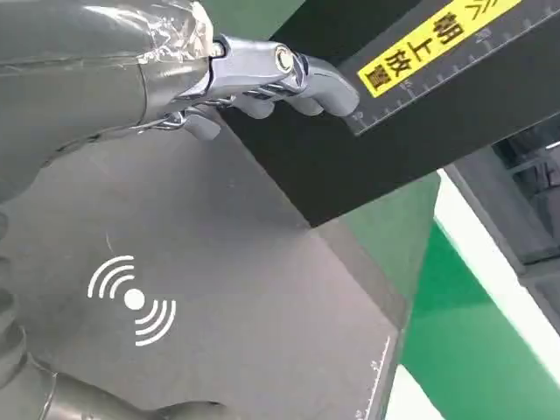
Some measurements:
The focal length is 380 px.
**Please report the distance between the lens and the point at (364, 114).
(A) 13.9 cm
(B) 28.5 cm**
B

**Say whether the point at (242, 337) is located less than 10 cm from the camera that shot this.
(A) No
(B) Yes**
A

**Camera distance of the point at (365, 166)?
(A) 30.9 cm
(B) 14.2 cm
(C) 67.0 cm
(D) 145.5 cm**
A

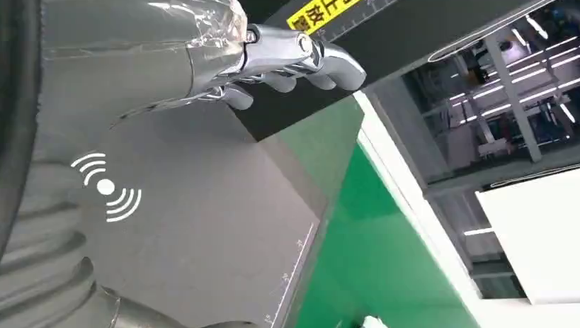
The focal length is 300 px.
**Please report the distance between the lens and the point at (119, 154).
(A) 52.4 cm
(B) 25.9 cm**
B

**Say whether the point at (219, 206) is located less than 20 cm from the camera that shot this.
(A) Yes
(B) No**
B

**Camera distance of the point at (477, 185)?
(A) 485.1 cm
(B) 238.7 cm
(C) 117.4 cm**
B

